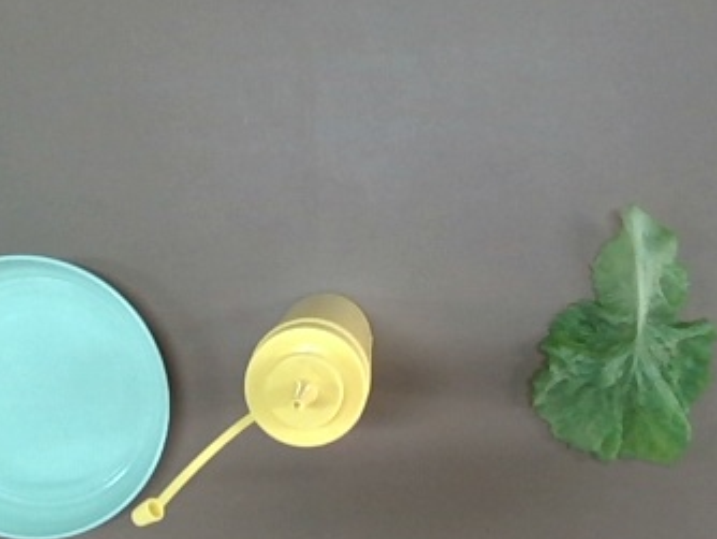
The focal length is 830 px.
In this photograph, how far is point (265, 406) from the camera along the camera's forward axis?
409 millimetres

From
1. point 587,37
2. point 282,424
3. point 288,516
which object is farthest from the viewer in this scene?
point 288,516

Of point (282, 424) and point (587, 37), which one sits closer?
point (282, 424)

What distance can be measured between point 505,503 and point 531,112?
10.62 inches

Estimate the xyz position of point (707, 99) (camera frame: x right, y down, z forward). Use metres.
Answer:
(0.231, -0.112, 0.550)

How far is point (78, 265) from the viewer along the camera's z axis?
582 mm

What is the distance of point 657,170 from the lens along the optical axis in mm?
555

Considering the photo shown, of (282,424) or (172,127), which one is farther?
(172,127)

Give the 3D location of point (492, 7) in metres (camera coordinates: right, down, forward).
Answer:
(0.089, -0.173, 0.553)

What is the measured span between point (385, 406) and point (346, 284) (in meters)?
0.090

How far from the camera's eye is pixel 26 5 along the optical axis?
57.1cm

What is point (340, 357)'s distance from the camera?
16.09 inches

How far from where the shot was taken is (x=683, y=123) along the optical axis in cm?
55.2

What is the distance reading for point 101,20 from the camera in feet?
1.866

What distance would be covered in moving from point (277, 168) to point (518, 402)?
9.07 inches

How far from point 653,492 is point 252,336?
11.81 inches

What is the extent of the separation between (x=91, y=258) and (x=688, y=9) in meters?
0.436

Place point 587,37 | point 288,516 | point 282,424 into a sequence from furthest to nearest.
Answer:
point 288,516, point 587,37, point 282,424

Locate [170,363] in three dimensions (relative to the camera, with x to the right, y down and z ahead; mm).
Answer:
(-132, 67, 583)

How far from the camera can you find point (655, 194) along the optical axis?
557mm

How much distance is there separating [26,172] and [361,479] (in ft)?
1.040

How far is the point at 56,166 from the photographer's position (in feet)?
1.895
